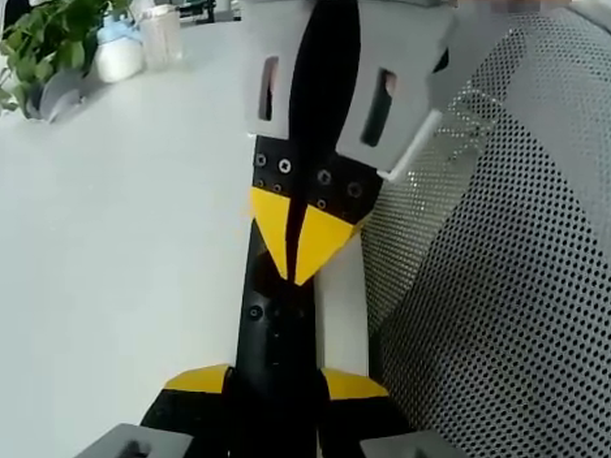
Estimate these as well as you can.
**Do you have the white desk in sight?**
yes

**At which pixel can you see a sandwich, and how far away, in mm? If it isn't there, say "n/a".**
n/a

